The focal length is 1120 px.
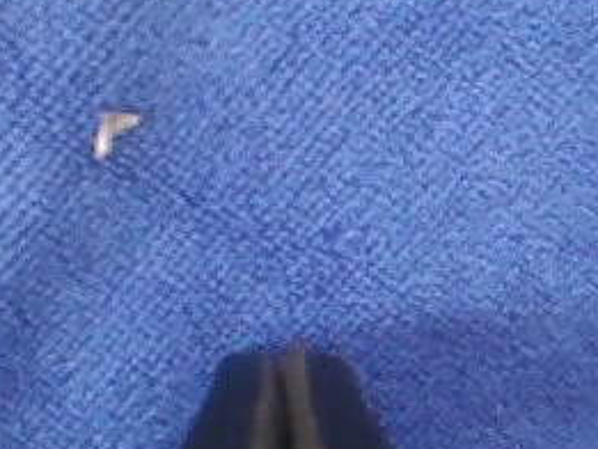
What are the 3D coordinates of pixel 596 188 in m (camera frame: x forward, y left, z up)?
(0.127, -0.033, 0.004)

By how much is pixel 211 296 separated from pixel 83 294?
1.3cm

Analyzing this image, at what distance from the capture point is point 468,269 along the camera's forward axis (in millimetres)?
126

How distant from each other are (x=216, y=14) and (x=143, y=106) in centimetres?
1.2

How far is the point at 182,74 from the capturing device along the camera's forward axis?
0.377 feet

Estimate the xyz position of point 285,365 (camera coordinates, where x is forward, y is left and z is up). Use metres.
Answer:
(0.114, 0.001, -0.014)

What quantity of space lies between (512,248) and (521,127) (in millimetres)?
14

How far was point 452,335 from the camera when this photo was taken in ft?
0.417

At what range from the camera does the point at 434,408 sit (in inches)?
5.05

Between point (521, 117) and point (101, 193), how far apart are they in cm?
4.6

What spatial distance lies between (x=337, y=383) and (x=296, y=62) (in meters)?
0.034

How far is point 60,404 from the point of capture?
4.59 inches

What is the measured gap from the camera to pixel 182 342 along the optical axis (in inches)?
4.68

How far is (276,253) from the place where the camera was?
0.398 feet

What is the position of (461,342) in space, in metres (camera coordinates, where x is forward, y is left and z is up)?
(0.127, -0.018, -0.013)

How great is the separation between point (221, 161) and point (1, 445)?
0.119 feet

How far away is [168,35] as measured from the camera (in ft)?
0.372

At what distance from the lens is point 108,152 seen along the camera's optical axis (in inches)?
4.50
